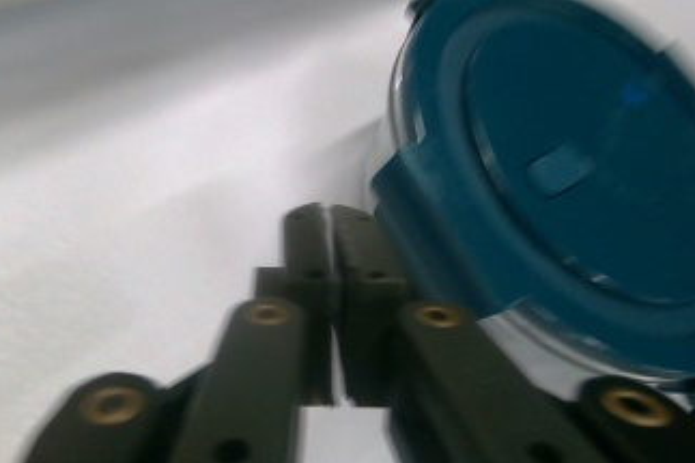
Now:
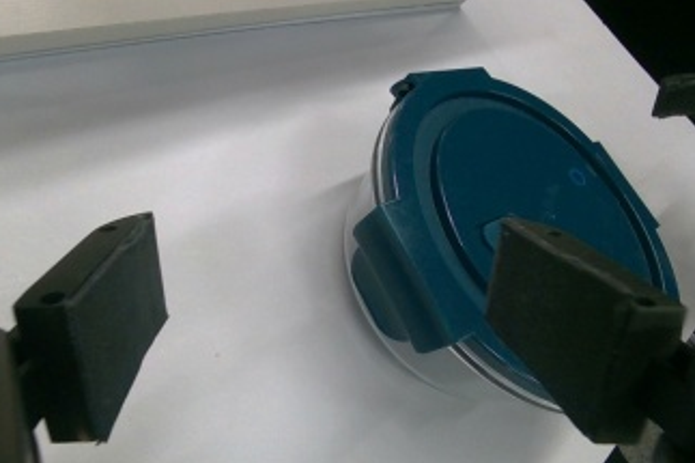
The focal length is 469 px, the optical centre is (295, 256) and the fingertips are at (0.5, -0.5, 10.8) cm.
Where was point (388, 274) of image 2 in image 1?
[414, 232]
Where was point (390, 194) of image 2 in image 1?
[411, 135]
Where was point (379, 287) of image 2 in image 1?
[406, 249]
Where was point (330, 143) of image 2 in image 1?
[341, 84]
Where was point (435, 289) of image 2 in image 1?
[474, 246]
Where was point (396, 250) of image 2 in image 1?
[422, 202]
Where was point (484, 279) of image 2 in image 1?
[536, 230]
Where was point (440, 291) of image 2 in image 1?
[479, 249]
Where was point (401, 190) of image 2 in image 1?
[425, 129]
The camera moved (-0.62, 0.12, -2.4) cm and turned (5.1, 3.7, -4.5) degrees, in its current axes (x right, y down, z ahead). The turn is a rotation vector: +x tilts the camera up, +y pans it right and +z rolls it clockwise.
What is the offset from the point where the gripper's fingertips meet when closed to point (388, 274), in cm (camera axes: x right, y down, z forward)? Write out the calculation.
Same point in image 1: (414, 232)
Lens distortion: small
With the camera's turn undone = (414, 232) rotated by (-5.1, -3.7, 4.5) degrees = (382, 282)
Shift in y = 282 - 274 = 8 px, too small to triangulate
Estimated depth ≈ 15.4 cm
Right of the camera = (x - centre x) × depth / focal length = (388 - 295) × 15.4 / 469 = 3.1 cm
Down from the camera = (y - centre y) × depth / focal length = (274 - 256) × 15.4 / 469 = 0.6 cm
Offset = (right, down, depth) - fingertips = (3.1, 0.6, 15.4) - (0.5, -0.5, 10.8) = (2.6, 1.1, 4.6) cm
Between the fingers? no
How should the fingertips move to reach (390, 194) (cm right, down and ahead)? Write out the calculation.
Same point in image 1: (411, 135)
Lens distortion: small
With the camera's turn undone = (411, 135) rotated by (-5.1, -3.7, 4.5) degrees = (385, 188)
Shift in y = 188 - 194 = -6 px, too small to triangulate
Estimated depth ≈ 15.6 cm
Right of the camera = (x - centre x) × depth / focal length = (390 - 295) × 15.6 / 469 = 3.2 cm
Down from the camera = (y - centre y) × depth / focal length = (194 - 256) × 15.6 / 469 = -2.1 cm
Offset = (right, down, depth) - fingertips = (3.2, -2.1, 15.6) - (0.5, -0.5, 10.8) = (2.7, -1.6, 4.8) cm
Between the fingers? no
